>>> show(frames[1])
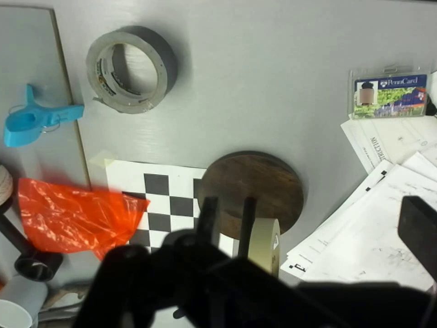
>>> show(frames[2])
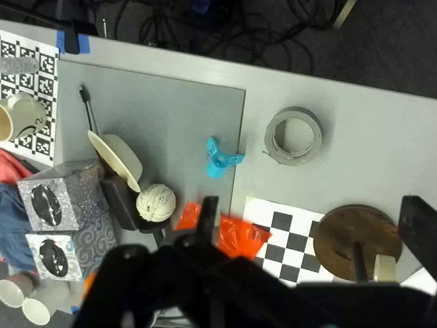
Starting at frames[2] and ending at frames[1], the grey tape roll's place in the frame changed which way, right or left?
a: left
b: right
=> a: left
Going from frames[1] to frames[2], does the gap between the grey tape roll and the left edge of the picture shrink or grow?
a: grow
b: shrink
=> a: grow
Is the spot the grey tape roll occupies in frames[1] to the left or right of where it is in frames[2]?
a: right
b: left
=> b: left
